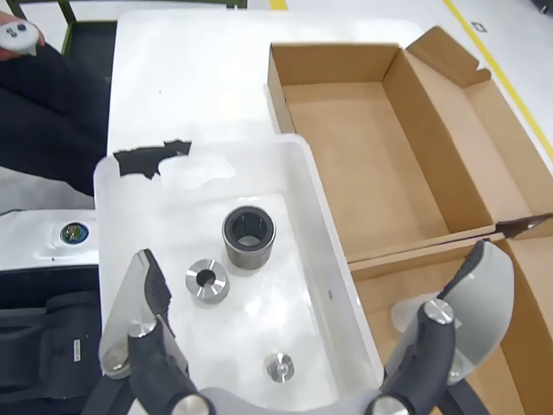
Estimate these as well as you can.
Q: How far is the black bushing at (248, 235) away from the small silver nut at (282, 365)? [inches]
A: Somewhere around 5.4 in.
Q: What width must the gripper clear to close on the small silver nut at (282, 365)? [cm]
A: About 2.5 cm, judging by the image.
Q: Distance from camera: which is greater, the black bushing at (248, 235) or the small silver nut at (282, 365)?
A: I'd go with the black bushing.
